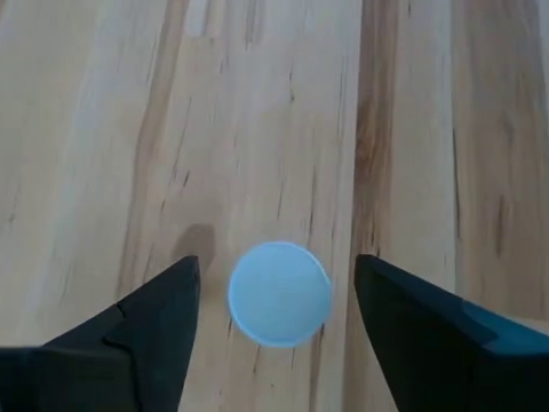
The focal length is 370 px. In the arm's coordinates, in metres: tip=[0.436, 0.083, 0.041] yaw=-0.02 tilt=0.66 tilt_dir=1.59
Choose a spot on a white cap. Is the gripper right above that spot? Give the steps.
White cap: at (280, 284)
Going straight down, the gripper lands at: (284, 269)
Offset right in the picture: about -0.002 m
Offset up in the picture: about -0.006 m
Picture right, in the arm's axes = (cos(yaw), sin(yaw)) = (cos(-0.02), sin(-0.02)) = (1.000, -0.020)
Picture up, in the arm's axes = (-sin(yaw), cos(yaw)) = (0.020, 1.000)
Move = offset right * picture right + offset up * picture up = -0.002 * (1.000, -0.020) + (-0.006) * (0.020, 1.000) = (-0.002, -0.006) m
Target = tip + move = (0.436, 0.083) + (-0.002, -0.006) = (0.434, 0.077) m
Length of the move = sqrt((-0.002)^2 + (-0.006)^2) = 0.006 m
Lined up (within 0.02 m)? 0.006 < 0.02, so yes
